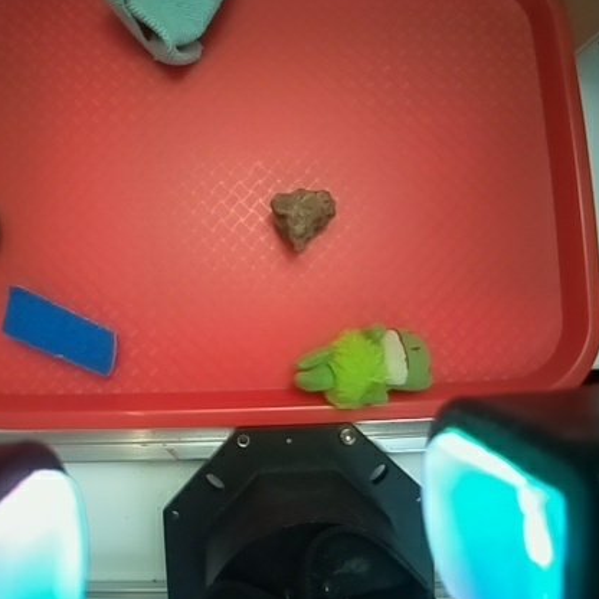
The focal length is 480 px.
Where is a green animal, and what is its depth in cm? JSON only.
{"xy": [373, 360], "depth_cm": 25.7}
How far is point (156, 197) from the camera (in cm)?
28.8
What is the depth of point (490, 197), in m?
0.295
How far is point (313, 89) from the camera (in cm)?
29.6
